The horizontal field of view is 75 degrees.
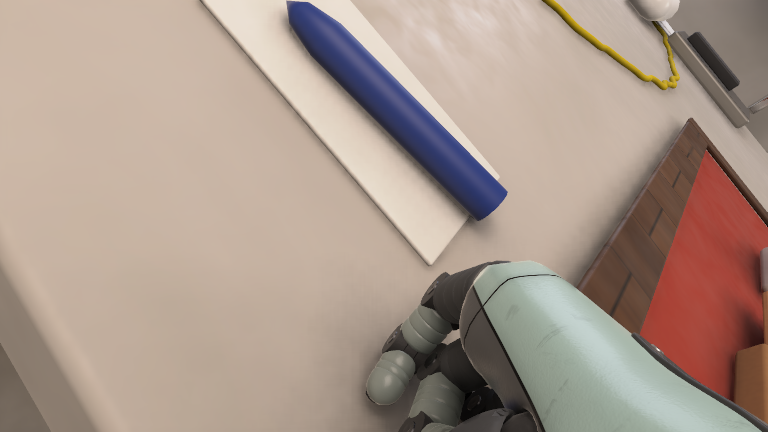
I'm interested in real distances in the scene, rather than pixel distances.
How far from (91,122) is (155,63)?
4.4 cm

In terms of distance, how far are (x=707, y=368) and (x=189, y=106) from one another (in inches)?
15.21

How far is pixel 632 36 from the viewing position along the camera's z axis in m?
1.026

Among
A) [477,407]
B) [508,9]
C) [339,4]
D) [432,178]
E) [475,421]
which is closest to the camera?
[475,421]

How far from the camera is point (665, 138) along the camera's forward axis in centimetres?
72.7

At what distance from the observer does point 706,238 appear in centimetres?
54.2

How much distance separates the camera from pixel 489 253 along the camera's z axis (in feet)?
0.939

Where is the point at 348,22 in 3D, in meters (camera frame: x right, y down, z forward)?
(-0.023, -0.123, 0.316)

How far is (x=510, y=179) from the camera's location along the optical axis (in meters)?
0.351

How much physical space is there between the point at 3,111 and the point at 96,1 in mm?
71

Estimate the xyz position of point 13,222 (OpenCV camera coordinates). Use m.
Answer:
(-0.106, 0.002, 0.143)

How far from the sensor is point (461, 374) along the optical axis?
167 millimetres

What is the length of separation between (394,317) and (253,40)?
0.498 feet

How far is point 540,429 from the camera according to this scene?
8.6cm

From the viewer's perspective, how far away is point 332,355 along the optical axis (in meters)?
0.186

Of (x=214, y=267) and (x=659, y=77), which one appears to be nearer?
(x=214, y=267)

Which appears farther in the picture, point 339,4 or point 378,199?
point 339,4

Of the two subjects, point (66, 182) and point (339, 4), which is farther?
point (339, 4)

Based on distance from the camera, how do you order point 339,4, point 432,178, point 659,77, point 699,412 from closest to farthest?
point 699,412 < point 432,178 < point 339,4 < point 659,77

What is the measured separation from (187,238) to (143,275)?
2.1 centimetres

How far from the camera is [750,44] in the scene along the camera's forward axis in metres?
1.937

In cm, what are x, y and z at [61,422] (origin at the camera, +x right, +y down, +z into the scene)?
(-9.7, 6.2, 15.0)

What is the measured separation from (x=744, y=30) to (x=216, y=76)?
7.715 ft
